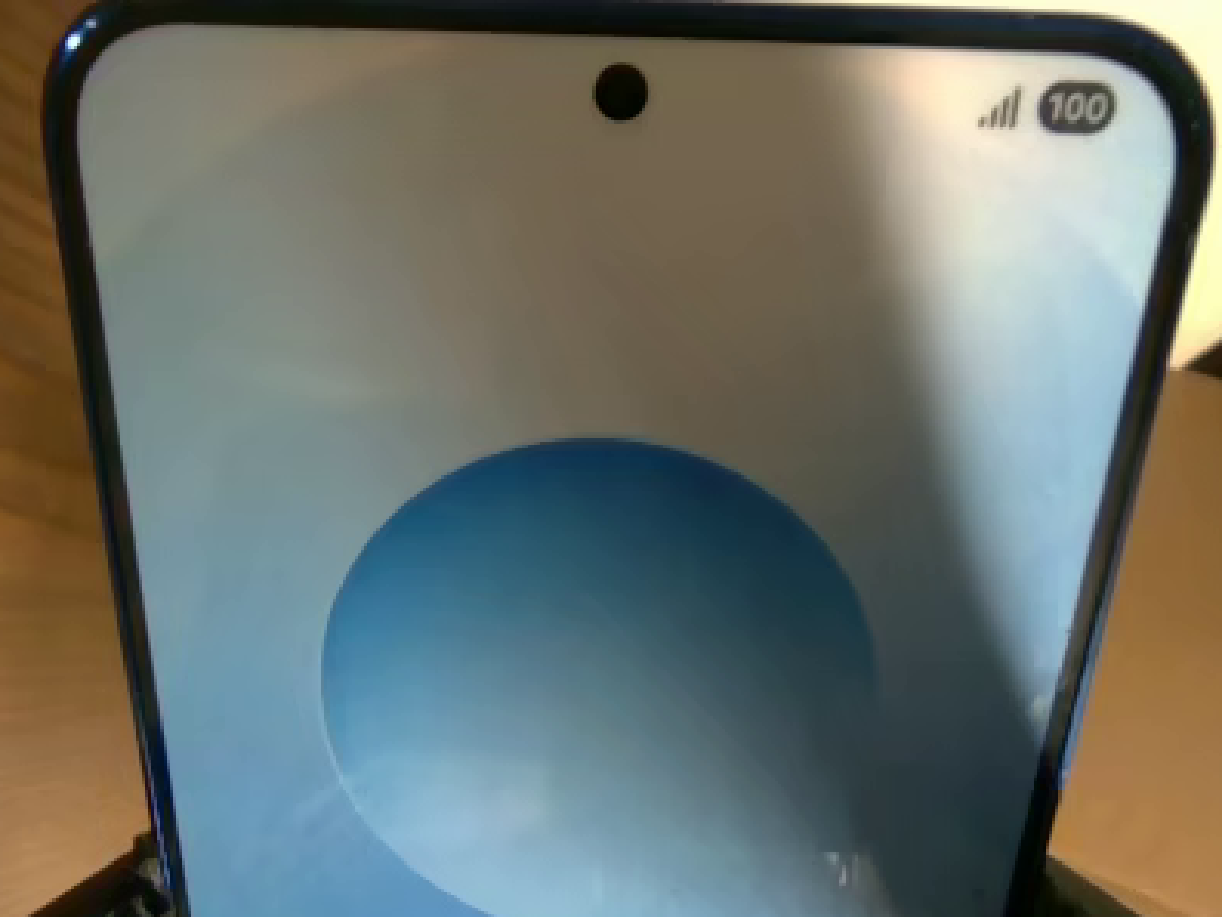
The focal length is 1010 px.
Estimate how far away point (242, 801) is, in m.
0.083
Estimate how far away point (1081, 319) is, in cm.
6.6
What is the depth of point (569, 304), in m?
0.068
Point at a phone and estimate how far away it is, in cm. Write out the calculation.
Position in the image: (627, 310)
Endpoints: (112, 555), (1112, 555)
Apparent span = 1112 − 112 = 1000 px
Physical span ≈ 7.4 cm
Distance from the camera = focal length × physical span ÷ apparent span = 1010 × 7.4 ÷ 1000 = 7.5 cm
